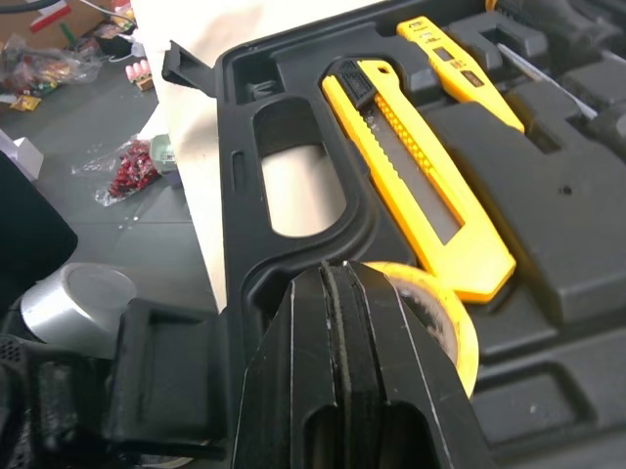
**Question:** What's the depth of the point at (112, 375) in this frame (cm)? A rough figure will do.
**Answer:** Around 8 cm.

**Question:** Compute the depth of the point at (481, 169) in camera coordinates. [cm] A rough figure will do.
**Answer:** Around 12 cm.

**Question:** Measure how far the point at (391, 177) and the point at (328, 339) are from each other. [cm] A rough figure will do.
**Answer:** Around 8 cm.

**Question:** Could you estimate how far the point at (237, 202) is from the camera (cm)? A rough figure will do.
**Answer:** Around 13 cm.

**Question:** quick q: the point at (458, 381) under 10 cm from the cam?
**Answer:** Yes.

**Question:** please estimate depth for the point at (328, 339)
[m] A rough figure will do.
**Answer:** Around 0.06 m.

